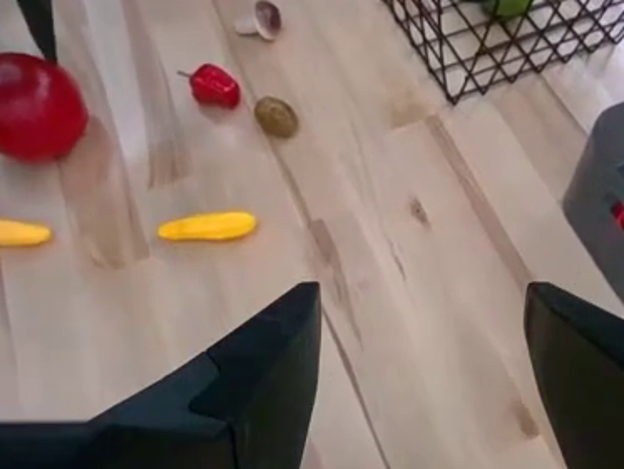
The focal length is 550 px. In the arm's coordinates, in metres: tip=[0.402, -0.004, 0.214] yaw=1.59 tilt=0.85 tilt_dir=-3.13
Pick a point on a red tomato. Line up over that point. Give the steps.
Red tomato: pixel (22, 103)
Going straight down, the gripper lands at: (404, 441)
Error right in the picture ≈ -0.233 m
Error up in the picture ≈ 0.187 m
Picture right, in the arm's axes = (cos(yaw), sin(yaw)) = (cos(1.59), sin(1.59)) = (-0.019, 1.000)
Picture up, in the arm's axes = (-sin(yaw), cos(yaw)) = (-1.000, -0.019)
Move = error right × picture right + error up × picture up = -0.233 × (-0.019, 1.000) + 0.187 × (-1.000, -0.019) = (-0.183, -0.237) m
New position = tip + move = (0.402, -0.004) + (-0.183, -0.237) = (0.219, -0.241) m
Distance to move = √((-0.183)² + (-0.237)²) = 0.299 m
Lined up already (within 0.02 m)? 0.299 ≥ 0.02, so no
